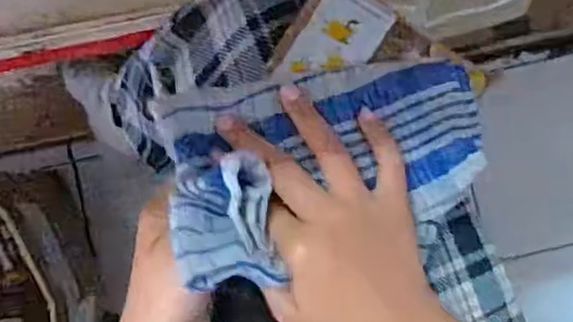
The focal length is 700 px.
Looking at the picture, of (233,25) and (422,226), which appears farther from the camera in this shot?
(233,25)

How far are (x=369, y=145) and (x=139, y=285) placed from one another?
0.150m

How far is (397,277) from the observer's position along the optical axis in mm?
382

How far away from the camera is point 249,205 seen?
0.362 meters

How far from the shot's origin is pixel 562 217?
49.50 inches

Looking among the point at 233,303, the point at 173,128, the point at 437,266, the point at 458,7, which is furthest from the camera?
the point at 458,7

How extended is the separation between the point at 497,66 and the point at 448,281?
0.782m

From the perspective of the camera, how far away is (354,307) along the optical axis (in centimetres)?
37.0

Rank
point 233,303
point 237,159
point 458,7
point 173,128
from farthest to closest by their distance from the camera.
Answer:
point 458,7 → point 233,303 → point 173,128 → point 237,159

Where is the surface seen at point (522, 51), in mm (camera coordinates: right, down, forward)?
(389, -181, 1135)

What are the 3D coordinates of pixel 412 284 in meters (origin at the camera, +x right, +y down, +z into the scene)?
(0.070, 0.069, 0.385)

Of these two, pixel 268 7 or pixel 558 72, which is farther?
pixel 558 72

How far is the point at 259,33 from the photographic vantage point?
45.0 centimetres

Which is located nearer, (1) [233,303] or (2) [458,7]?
(1) [233,303]

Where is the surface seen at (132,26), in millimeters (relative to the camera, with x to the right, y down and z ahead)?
(-129, -114, 591)

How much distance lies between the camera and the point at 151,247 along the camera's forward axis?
15.26 inches

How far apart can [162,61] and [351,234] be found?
218mm

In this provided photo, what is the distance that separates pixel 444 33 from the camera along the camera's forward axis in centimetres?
103.0

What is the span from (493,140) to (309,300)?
3.340ft

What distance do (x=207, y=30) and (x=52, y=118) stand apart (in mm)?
628

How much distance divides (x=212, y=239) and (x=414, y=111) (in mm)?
137

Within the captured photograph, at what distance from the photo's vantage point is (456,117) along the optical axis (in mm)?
404

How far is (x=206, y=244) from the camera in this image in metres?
0.374
